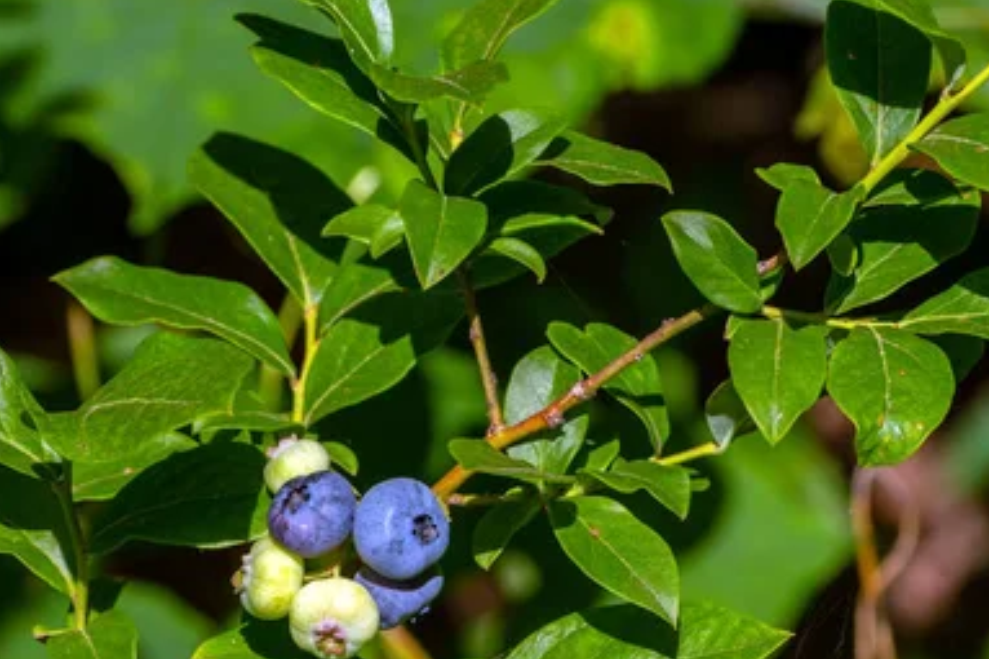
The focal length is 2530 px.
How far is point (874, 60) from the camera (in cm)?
32.8
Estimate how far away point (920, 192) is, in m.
0.319
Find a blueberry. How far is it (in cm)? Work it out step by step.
Position in the image: (401, 528)
Edges: (398, 577), (401, 479)
Span in pixels = sqrt((401 - 398)^2 + (577 - 479)^2) = 98 px
Physical span ≈ 1.1 cm
Distance from the camera = focal length * physical span / span in pixels = 2530 * 1.1 / 98 = 28.4 cm
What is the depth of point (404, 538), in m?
0.295
